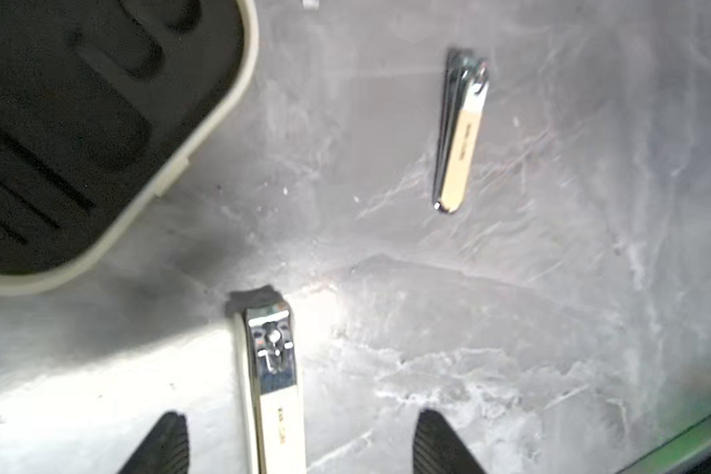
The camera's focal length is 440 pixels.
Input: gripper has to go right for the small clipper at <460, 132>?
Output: yes
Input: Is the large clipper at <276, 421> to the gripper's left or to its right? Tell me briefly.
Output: left
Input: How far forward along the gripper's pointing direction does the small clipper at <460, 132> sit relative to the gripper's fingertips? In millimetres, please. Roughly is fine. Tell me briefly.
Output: 98 mm forward.
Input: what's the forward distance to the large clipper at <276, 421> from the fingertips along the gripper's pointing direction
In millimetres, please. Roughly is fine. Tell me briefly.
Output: Roughly 36 mm ahead of the tips.
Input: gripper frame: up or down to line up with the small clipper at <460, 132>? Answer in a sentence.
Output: You'd move up.
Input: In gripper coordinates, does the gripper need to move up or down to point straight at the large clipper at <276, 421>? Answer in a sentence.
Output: Move the gripper down.
